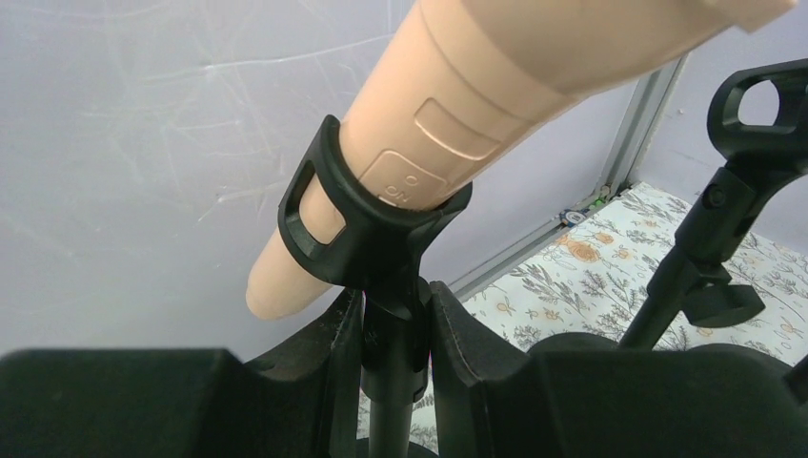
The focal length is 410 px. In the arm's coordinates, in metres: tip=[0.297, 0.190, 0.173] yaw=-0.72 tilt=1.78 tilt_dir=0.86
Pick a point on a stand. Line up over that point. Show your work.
Stand: pixel (376, 253)
Where the gripper would land: below the picture
Gap right in the picture ≈ -0.007 m
Gap up in the picture ≈ -0.024 m, ignoring height (the point only appears above the landing spot because of the viewpoint)
Picture right, in the arm's axes = (cos(yaw), sin(yaw)) = (cos(-0.72), sin(-0.72)) = (0.752, -0.659)
Picture up, in the arm's axes = (-sin(yaw), cos(yaw)) = (0.659, 0.752)
Move = gap right × picture right + gap up × picture up = -0.007 × (0.752, -0.659) + (-0.024) × (0.659, 0.752) = (-0.021, -0.013) m
New position = tip + move = (0.297, 0.190) + (-0.021, -0.013) = (0.276, 0.177) m
Distance to move = √((-0.021)² + (-0.013)²) = 0.025 m
Lined up to begin with (within 0.02 m)? 0.025 ≥ 0.02, so no
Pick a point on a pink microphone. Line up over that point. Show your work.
Pink microphone: pixel (476, 105)
Where the gripper would land: below the picture
Gap right in the picture ≈ 0.011 m
Gap up in the picture ≈ -0.033 m, ignoring height (the point only appears above the landing spot because of the viewpoint)
Picture right, in the arm's axes = (cos(yaw), sin(yaw)) = (cos(-0.72), sin(-0.72)) = (0.752, -0.659)
Picture up, in the arm's axes = (-sin(yaw), cos(yaw)) = (0.659, 0.752)
Move = gap right × picture right + gap up × picture up = 0.011 × (0.752, -0.659) + (-0.033) × (0.659, 0.752) = (-0.013, -0.032) m
New position = tip + move = (0.297, 0.190) + (-0.013, -0.032) = (0.284, 0.158) m
Distance to move = √((-0.013)² + (-0.032)²) = 0.035 m
Lined up to begin with (within 0.02 m)? 0.035 ≥ 0.02, so no
